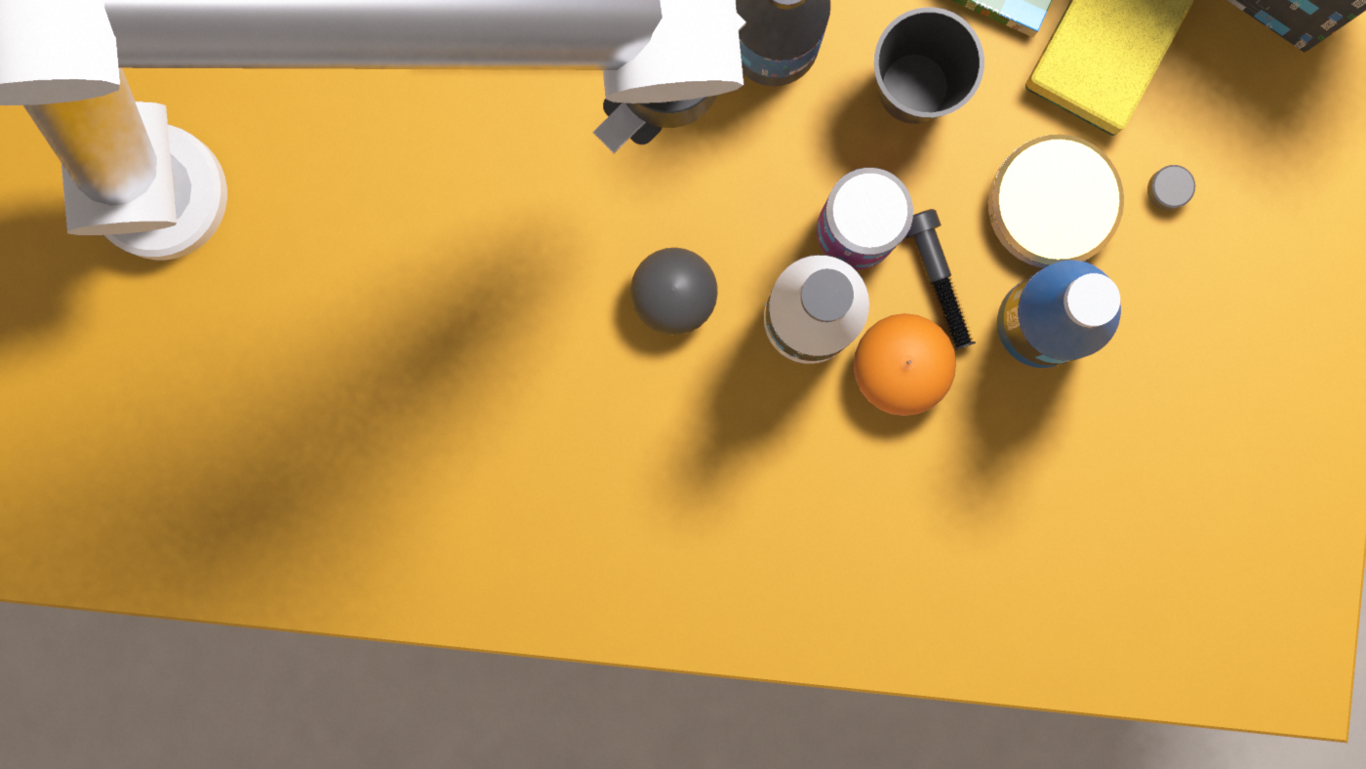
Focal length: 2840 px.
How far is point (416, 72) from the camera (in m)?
1.86
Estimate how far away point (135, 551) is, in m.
1.85
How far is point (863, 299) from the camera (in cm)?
171.1
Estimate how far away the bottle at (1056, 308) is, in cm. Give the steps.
True size ≈ 5.8 cm
Edges: (1038, 272), (1081, 358)
Size in the image = √((1081 - 1038)² + (358 - 272)²) = 96 px
Distance from the camera = focal length · true size / size in the image = 2840 · 5.8 / 96 = 171.6 cm
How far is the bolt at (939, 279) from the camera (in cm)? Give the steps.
True size ≈ 9.2 cm
Edges: (917, 213), (962, 347)
Size in the image = √((962 - 917)² + (347 - 213)²) = 141 px
Distance from the camera = focal length · true size / size in the image = 2840 · 9.2 / 141 = 185.3 cm
